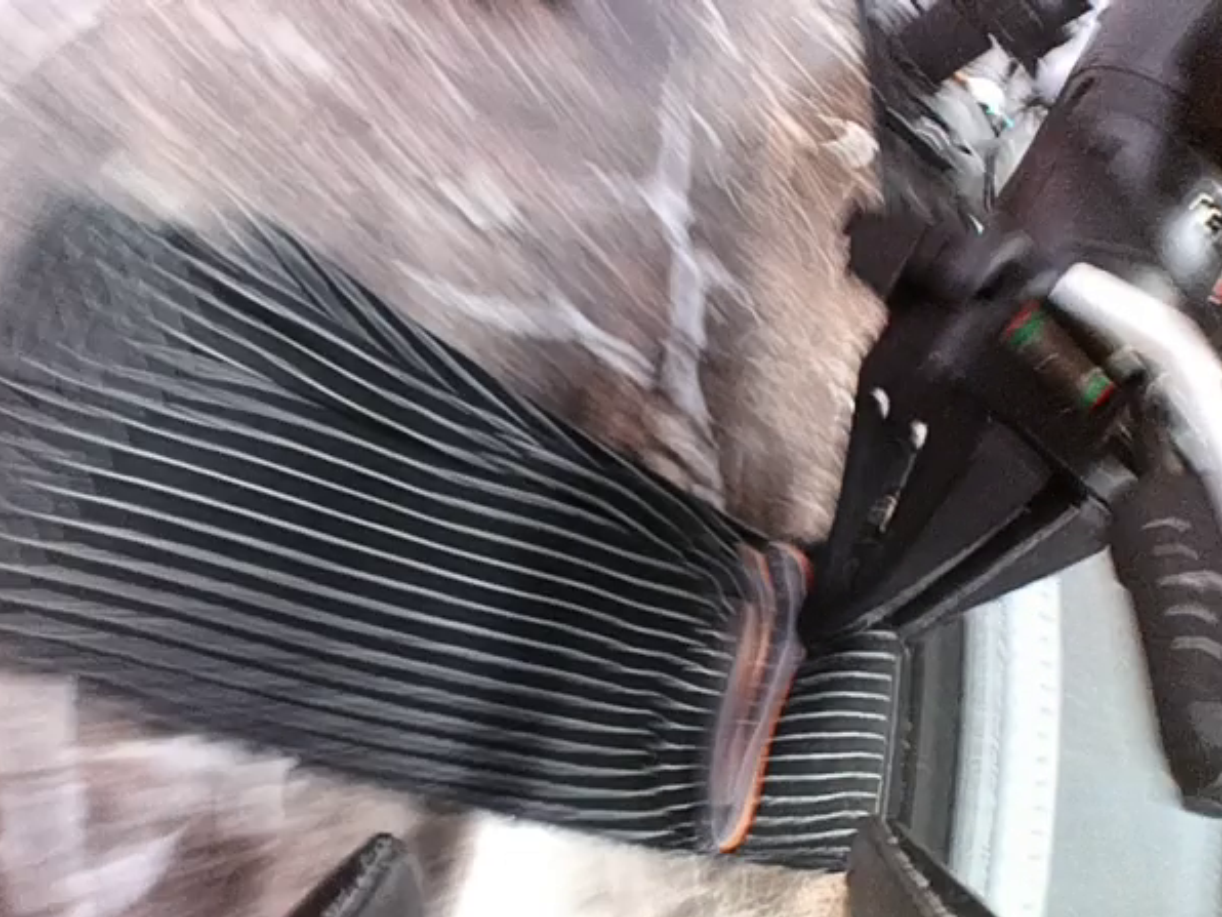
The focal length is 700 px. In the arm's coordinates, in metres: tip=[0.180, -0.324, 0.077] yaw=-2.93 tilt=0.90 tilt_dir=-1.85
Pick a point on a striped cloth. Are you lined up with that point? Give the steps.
Striped cloth: pixel (275, 522)
Spot straight below the gripper: (494, 823)
Gap right in the picture ≈ -0.053 m
Gap up in the picture ≈ 0.063 m
Picture right, in the arm's axes = (cos(yaw), sin(yaw)) = (cos(-2.93), sin(-2.93)) = (-0.978, -0.210)
Picture up, in the arm's axes = (-sin(yaw), cos(yaw)) = (0.210, -0.978)
Move = gap right × picture right + gap up × picture up = -0.053 × (-0.978, -0.210) + 0.063 × (0.210, -0.978) = (0.065, -0.050) m
Goal = tip + move = (0.180, -0.324) + (0.065, -0.050) = (0.245, -0.374) m
Length of the move = √(0.065² + (-0.050)²) = 0.082 m
Lined up (within 0.02 m)? 0.082 ≥ 0.02, so no
